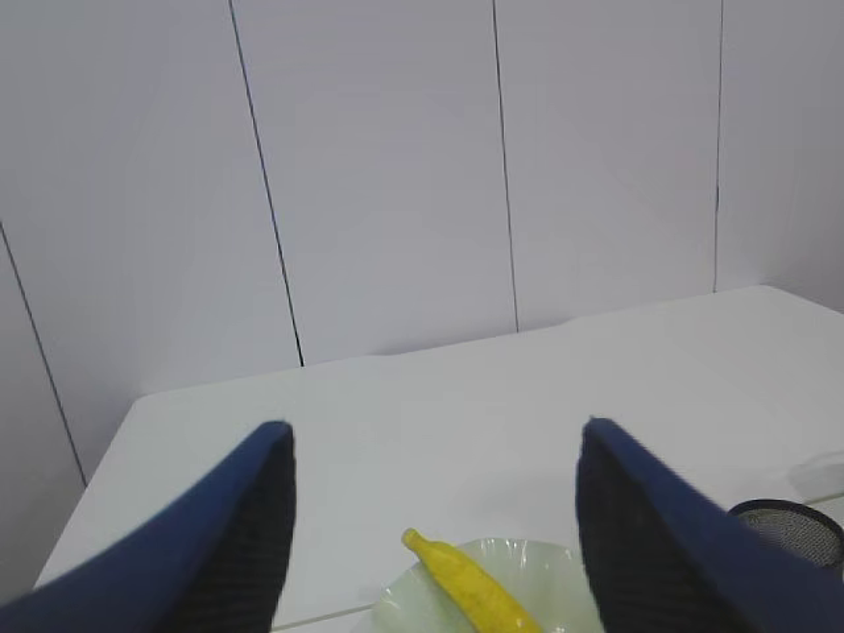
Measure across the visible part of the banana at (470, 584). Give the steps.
Physical span ≈ 3.5 cm
Endpoints: (454, 601), (485, 570)
Apparent span = √((485 − 454)² + (601 − 570)²) = 44 px
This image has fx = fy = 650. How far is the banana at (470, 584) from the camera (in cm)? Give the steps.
Depth = focal length × physical span / apparent span = 650 × 3.5 / 44 = 51.7 cm
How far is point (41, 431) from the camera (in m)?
1.093
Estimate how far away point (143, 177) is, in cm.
99.7
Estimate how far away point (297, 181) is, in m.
1.035
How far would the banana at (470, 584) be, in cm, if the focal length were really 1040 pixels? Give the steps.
Depth = focal length × physical span / apparent span = 1040 × 3.5 / 44 = 82.7 cm
